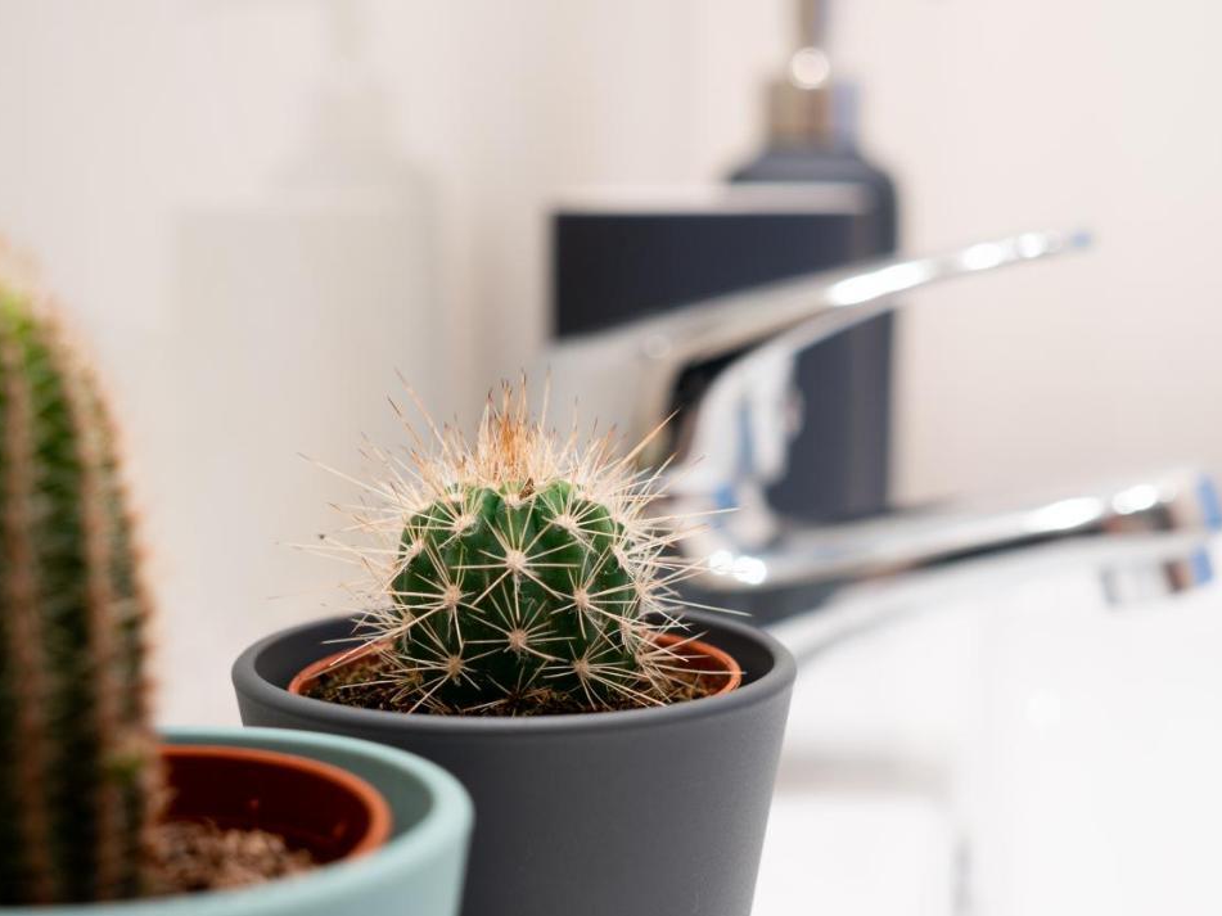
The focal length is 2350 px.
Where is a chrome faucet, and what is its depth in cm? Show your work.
Position in the image: (870, 547)
Edge pixels: (549, 365), (1211, 572)
Apparent size = sqrt((1211 - 549)^2 + (572 - 365)^2) = 694 px
Actual size ≈ 14.7 cm
Depth = focal length * actual size / apparent size = 2350 * 14.7 / 694 = 49.8 cm
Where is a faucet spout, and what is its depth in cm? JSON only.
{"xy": [970, 553], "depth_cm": 49.8}
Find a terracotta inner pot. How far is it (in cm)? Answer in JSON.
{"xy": [197, 794], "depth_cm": 23.3}
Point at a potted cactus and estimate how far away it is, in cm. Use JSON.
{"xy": [59, 781], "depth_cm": 19.2}
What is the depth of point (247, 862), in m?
0.219
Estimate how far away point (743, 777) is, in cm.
25.8
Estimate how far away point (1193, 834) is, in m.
0.526
